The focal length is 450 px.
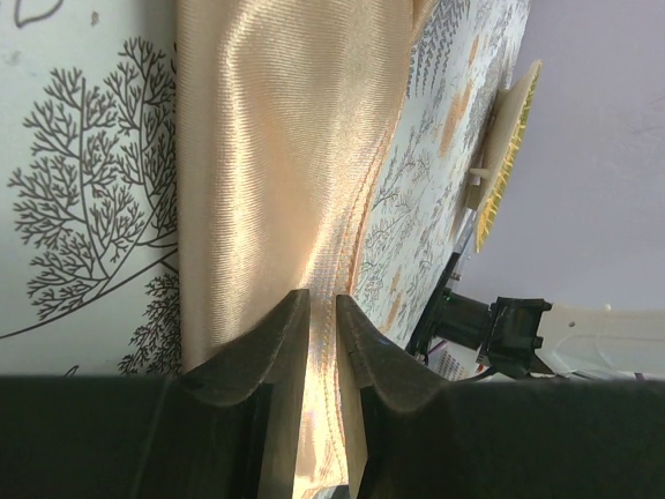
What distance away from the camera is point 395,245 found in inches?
11.08

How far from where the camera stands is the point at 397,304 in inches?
13.85

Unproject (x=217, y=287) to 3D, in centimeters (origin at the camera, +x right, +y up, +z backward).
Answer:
(-2.5, -0.8, -10.0)

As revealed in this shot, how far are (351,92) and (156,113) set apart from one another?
0.07 meters

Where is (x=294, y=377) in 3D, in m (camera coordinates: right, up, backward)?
(-0.010, -0.033, -0.117)

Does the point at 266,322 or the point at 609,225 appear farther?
the point at 609,225

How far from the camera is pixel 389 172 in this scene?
222mm

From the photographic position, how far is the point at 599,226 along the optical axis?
2.324 ft

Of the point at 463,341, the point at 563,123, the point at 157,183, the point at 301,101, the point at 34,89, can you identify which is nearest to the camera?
the point at 34,89

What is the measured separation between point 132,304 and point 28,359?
0.02 meters

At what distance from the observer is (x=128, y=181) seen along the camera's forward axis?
0.254 feet

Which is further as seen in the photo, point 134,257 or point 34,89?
point 134,257

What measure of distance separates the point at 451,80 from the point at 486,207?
283 millimetres

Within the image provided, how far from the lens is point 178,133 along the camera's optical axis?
0.276ft

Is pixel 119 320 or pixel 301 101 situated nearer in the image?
pixel 119 320

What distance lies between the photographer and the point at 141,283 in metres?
0.09

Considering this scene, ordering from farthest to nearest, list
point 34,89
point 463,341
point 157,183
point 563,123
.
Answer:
1. point 563,123
2. point 463,341
3. point 157,183
4. point 34,89

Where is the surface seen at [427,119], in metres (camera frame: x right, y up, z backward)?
(0.055, 0.074, -0.260)

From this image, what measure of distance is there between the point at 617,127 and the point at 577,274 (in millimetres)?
253

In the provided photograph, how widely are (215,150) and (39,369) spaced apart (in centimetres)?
4.9

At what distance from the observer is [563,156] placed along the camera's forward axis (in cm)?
67.8

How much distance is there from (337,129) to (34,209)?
84 mm

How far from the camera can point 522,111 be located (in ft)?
1.65
